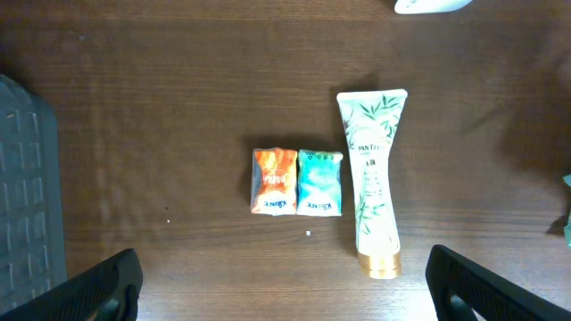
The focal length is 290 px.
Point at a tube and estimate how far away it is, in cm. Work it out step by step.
Position in the image: (369, 108)
Opposite edges: (372, 92), (372, 276)
Span in pixels = 276 - 92 = 184 px
Actual span ≈ 20.8 cm
Distance = focal length * actual span / span in pixels = 290 * 20.8 / 184 = 32.8 cm
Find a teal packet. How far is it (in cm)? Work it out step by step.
Position in the image: (319, 163)
Opposite edges: (319, 215), (320, 152)
Span in pixels = sqrt((320 - 319)^2 + (215 - 152)^2) = 63 px
Actual span ≈ 7.2 cm
Distance = focal length * actual span / span in pixels = 290 * 7.2 / 63 = 33.1 cm
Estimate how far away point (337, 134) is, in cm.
35.7
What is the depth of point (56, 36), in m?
0.340
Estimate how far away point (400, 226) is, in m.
0.365
